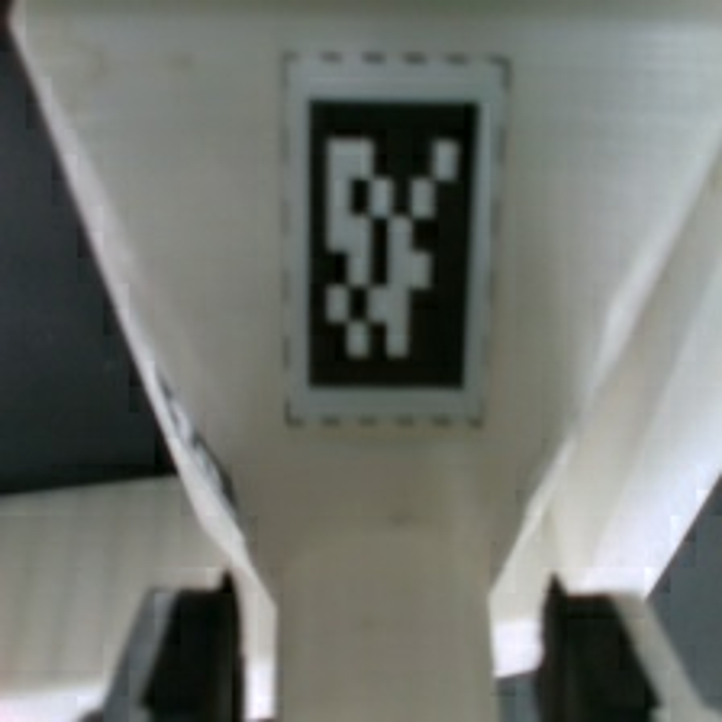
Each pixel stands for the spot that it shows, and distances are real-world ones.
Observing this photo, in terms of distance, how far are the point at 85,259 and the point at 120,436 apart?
0.112ft

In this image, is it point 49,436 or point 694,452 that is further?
point 49,436

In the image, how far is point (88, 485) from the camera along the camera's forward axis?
0.442ft

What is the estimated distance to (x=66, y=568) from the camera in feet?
0.418

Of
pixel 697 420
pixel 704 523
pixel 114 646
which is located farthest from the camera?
pixel 704 523

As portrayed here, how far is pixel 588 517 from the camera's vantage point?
4.46 inches

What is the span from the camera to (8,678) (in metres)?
0.120

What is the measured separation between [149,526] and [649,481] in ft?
0.381

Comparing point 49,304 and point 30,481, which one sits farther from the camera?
point 30,481

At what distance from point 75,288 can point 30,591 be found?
0.050 m

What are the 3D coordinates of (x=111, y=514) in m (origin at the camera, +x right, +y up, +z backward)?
(-0.066, -0.023, -0.132)

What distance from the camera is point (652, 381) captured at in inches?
3.54

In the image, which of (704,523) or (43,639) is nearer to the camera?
(43,639)

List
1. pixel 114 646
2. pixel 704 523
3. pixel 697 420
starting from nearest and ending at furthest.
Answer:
pixel 697 420, pixel 114 646, pixel 704 523

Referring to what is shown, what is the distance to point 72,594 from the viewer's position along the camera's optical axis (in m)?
0.126

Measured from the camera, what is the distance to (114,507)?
0.133 meters

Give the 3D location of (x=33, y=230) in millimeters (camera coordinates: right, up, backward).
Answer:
(-64, 14, -99)

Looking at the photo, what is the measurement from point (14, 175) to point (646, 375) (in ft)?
0.380

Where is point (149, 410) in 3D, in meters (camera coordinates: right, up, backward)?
(-0.053, -0.008, -0.125)

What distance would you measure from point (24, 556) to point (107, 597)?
0.077 feet

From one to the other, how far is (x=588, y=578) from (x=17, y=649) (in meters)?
0.135

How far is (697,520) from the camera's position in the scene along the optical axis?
18.0cm

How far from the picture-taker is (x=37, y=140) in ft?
0.297
